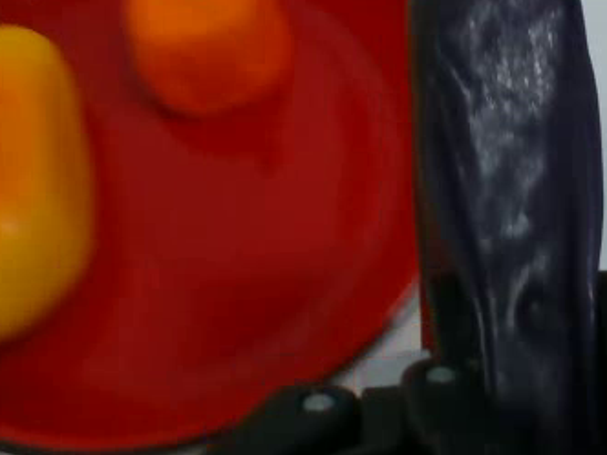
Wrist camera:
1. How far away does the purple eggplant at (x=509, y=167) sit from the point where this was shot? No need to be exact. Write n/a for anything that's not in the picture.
0.18 m.
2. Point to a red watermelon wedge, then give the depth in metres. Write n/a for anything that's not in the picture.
n/a
